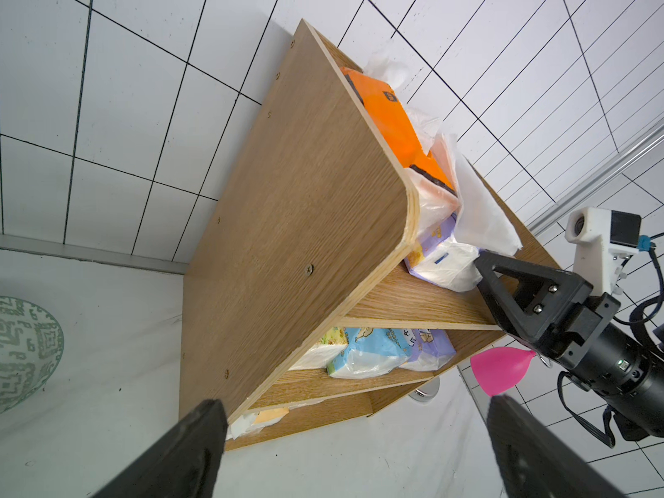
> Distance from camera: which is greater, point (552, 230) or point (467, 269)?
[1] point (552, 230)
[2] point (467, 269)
1
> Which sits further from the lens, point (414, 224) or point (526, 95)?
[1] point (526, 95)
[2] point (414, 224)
1
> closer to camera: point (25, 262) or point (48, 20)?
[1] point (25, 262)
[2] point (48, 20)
2
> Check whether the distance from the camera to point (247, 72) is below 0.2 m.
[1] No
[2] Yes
1
